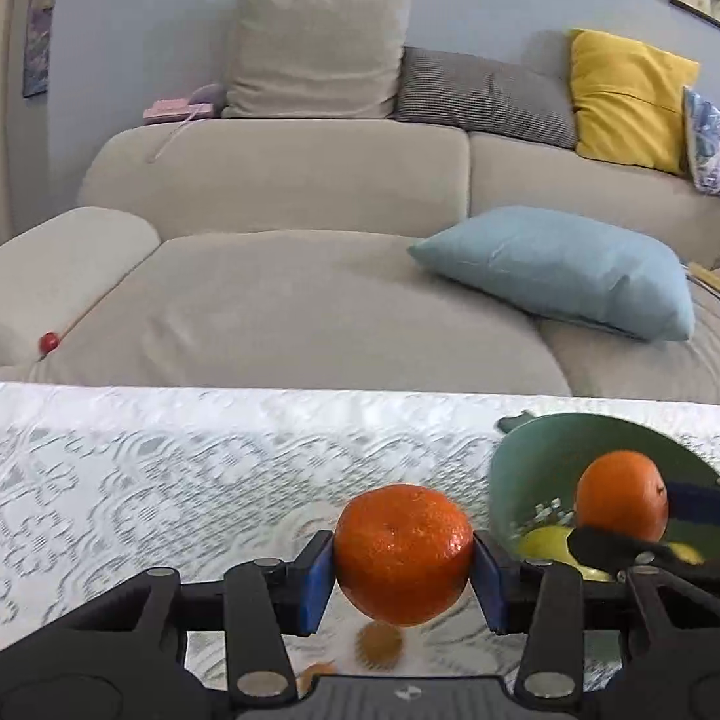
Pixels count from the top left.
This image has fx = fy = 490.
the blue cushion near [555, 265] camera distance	0.678 meters.
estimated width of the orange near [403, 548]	0.039 meters.
